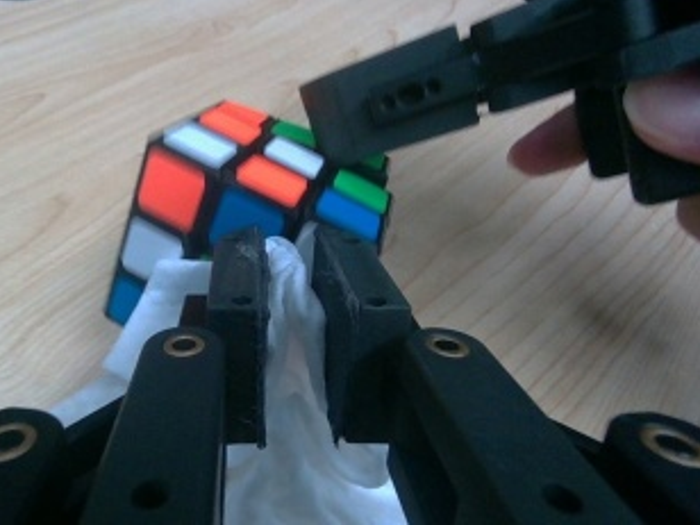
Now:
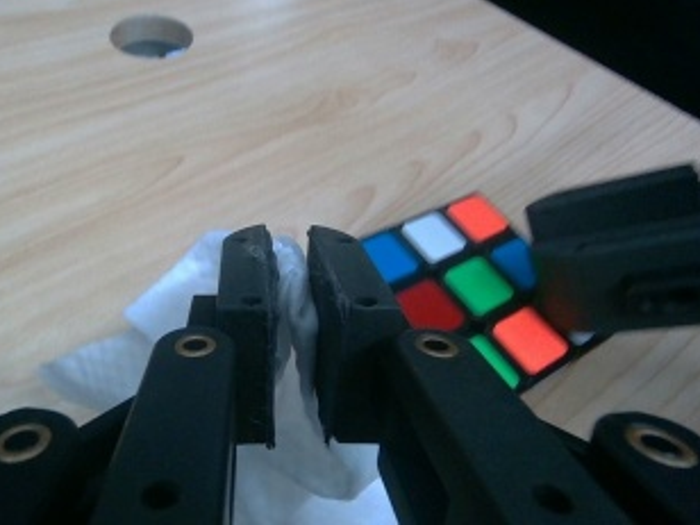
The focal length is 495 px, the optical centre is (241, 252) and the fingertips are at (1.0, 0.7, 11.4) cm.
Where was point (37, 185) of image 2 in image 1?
out of view
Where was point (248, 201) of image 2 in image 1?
[112, 130]
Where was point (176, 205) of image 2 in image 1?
[33, 140]
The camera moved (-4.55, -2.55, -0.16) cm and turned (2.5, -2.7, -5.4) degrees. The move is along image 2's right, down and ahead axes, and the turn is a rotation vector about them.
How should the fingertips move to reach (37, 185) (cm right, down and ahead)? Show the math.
Same point in image 1: out of view, so can't triangulate
Depth ≈ 21.8 cm
Right of the camera = (x - centre x) × depth / focal length = (37 - 241) × 21.8 / 495 = -9.0 cm
Down from the camera = (y - centre y) × depth / focal length = (185 - 252) × 21.8 / 495 = -3.0 cm
Offset = (right, down, depth) - fingertips = (-9.0, -3.0, 21.8) - (1.0, 0.7, 11.4) = (-10.0, -3.7, 10.4) cm
Between the fingers? no
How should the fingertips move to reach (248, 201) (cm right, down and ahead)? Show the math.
Same point in image 1: (112, 130)
Lens distortion: small
Corrected for the turn = (112, 130) rotated by (-2.5, 2.7, 5.4) degrees = (149, 144)
Parallax in x = 149 - 248 = -99 px
Pixels from centre = 149 - 241 = -92 px
Depth = (focal length × move right - pixels from centre × move ahead) / parallax = (495 × (-4.55) - (-92) × (-0.16)) / (-99) = (-2252.25 - 14.72) / (-99) = -2266.97 / (-99) = 22.9 cm
Right of the camera = (x - centre x) × depth / focal length = (248 - 241) × 22.9 / 495 = 0.3 cm
Down from the camera = (y - centre y) × depth / focal length = (201 - 252) × 22.9 / 495 = -2.4 cm
Offset = (right, down, depth) - fingertips = (0.3, -2.4, 22.9) - (1.0, 0.7, 11.4) = (-0.7, -3.1, 11.5) cm
Between the fingers? no
